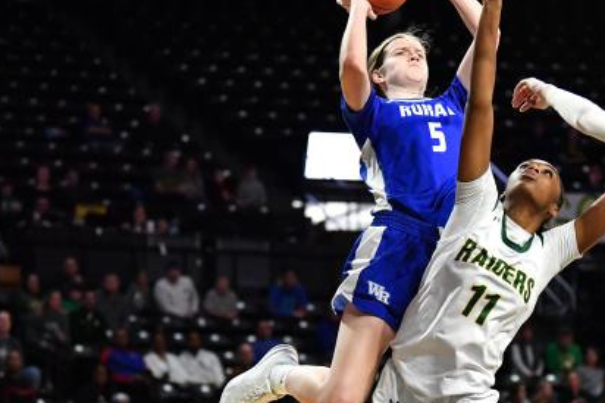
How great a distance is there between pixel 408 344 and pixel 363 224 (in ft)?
59.0

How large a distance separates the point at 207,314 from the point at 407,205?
14.8m

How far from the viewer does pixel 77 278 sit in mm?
20315

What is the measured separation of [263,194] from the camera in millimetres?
24207

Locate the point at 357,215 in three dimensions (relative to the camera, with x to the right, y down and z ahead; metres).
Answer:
(0.76, 0.19, 24.41)

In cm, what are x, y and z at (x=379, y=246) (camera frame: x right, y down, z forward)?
(27, 16, 625)

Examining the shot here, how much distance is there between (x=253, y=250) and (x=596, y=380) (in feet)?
15.7

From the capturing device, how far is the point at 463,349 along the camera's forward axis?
5985 millimetres

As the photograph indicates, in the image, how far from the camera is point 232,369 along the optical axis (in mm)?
19669

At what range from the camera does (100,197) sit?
73.4 feet

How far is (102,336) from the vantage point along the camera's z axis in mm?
19356

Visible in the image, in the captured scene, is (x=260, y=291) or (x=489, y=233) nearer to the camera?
(x=489, y=233)

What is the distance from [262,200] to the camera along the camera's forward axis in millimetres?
24000

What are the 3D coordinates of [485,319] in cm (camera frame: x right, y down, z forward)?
(62, 40, 601)

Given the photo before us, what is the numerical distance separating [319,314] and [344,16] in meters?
9.44

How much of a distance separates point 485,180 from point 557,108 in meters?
0.40

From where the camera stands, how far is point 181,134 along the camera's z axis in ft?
84.5

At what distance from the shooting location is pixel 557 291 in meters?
22.6

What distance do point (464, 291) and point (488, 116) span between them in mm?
602
